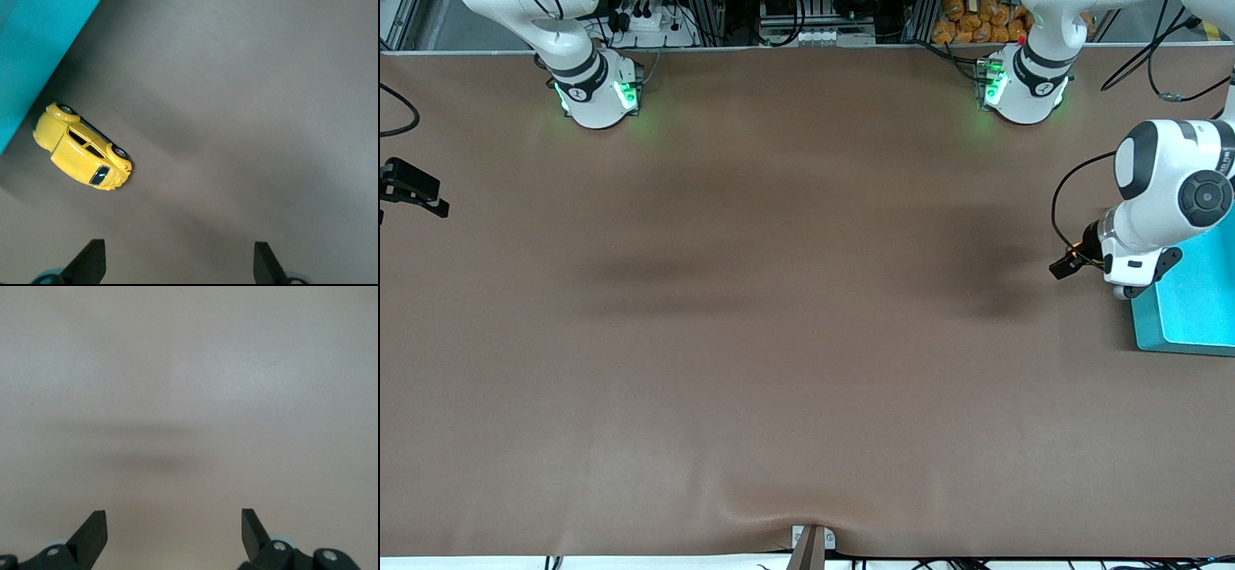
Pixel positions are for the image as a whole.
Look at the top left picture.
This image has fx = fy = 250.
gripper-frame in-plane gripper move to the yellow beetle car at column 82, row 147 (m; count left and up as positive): 0.10, 0.07
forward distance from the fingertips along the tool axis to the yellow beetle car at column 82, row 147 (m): 0.08
